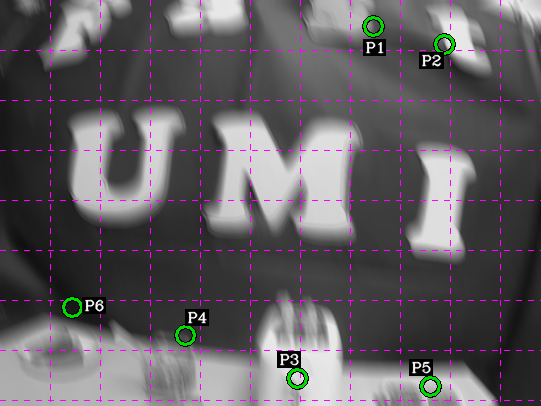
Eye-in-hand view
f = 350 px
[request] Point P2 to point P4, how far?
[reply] Around 120.7 centimeters.
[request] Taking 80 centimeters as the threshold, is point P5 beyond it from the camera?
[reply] No
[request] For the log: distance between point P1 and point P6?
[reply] ~127.3 centimeters
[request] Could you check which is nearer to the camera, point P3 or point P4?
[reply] Point P3 is closest.
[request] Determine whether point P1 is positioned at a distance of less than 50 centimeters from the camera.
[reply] No
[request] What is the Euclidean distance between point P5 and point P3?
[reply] approx 33.1 centimeters
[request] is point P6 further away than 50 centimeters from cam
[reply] Yes
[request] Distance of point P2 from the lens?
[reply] About 86.2 centimeters from the camera.
